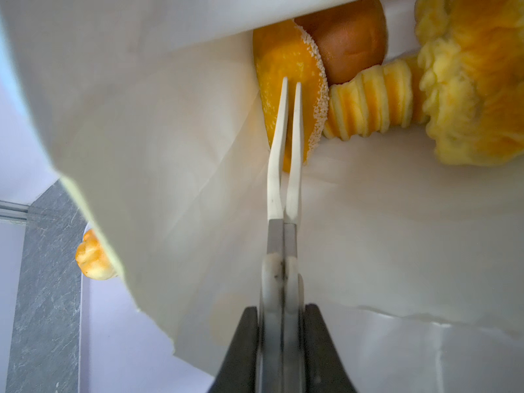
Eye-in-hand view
Query: Looking through the wrist camera, on which side of the gripper would you not find the brown round bun @ (347,30): left or right?
Result: left
Query: Would the left-right distance between the pale orange-and-cream round toy bun @ (94,264) and the brown round bun @ (347,30) start shrinking if the pale orange-and-cream round toy bun @ (94,264) rolled toward the right of the picture?
Result: yes
Query: Hit the pale orange-and-cream round toy bun @ (94,264) from its right side, as seen in the image: would it move toward the picture's middle?
Result: no
